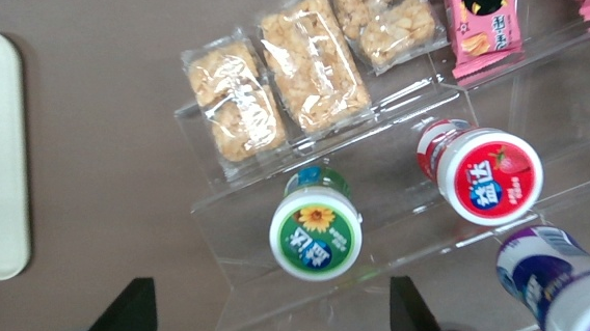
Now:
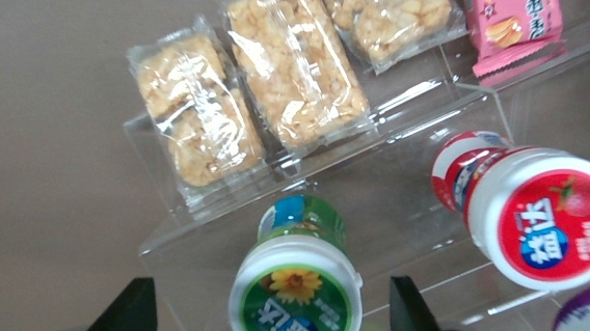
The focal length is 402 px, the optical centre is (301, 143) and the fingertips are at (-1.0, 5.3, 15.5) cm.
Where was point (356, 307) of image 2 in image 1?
[357, 235]
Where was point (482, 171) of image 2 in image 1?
[447, 144]
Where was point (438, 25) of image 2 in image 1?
[425, 38]
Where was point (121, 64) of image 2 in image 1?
[172, 64]
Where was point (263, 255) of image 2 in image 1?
[294, 198]
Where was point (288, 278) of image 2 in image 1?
[312, 213]
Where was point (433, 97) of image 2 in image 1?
[423, 93]
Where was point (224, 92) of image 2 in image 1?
[257, 88]
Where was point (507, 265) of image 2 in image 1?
[461, 207]
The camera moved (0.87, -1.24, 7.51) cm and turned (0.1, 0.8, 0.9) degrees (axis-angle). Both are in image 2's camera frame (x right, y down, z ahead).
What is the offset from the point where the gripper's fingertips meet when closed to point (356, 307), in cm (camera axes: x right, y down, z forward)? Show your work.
Same point in image 1: (357, 235)
Lens distortion: small
Without the rotation = (357, 235) rotated by (-0.1, -0.8, -0.9) degrees = (353, 235)
Shift in y = 235 - 307 = -72 px
Pixels from centre = 235 - 143 = 92 px
Depth = (focal length * move down - pixels from centre * move ahead) / shift = (402 * (-1.24) - 92 * 7.51) / (-72) = (-498.48 - 690.92) / (-72) = -1189.4 / (-72) = 16.5 cm
Right of the camera = (x - centre x) * depth / focal length = (356 - 301) * 16.5 / 402 = 2.3 cm
Down from the camera = (y - centre y) * depth / focal length = (307 - 143) * 16.5 / 402 = 6.7 cm
Offset = (right, down, depth) - fingertips = (2.3, 6.7, 16.5) - (-1.0, 5.3, 15.5) = (3.3, 1.4, 1.0) cm
Would closing now pinch that exact spot? maybe
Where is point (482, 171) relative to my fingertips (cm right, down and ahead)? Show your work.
Same point in image 1: (447, 144)
Lens distortion: small
Without the rotation = (447, 144) rotated by (-0.1, -0.8, -0.9) degrees = (441, 142)
Shift in x = 441 - 482 = -41 px
Pixels from centre = 441 - 301 = 140 px
Depth = (focal length * move right - pixels from centre * move ahead) / shift = (402 * 0.87 - 140 * 7.51) / (-41) = (349.74 - 1051.4) / (-41) = -701.66 / (-41) = 17.1 cm
Right of the camera = (x - centre x) * depth / focal length = (482 - 301) * 17.1 / 402 = 7.7 cm
Down from the camera = (y - centre y) * depth / focal length = (171 - 143) * 17.1 / 402 = 1.2 cm
Offset = (right, down, depth) - fingertips = (7.7, 1.2, 17.1) - (-1.0, 5.3, 15.5) = (8.7, -4.1, 1.6) cm
Would closing now pinch that exact spot? no
